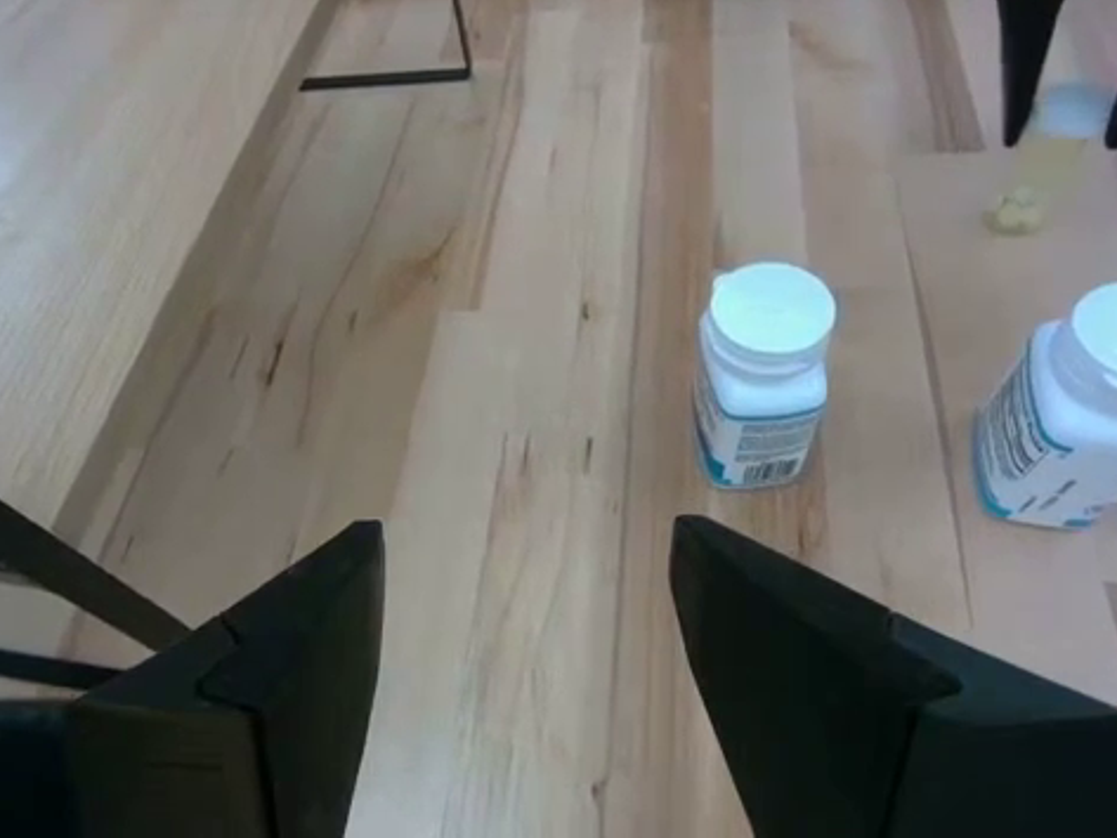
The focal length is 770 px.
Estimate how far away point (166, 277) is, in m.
0.216
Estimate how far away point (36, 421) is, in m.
0.194
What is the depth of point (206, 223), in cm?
22.7
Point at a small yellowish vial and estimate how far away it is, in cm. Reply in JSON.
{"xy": [1070, 119], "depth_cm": 30.0}
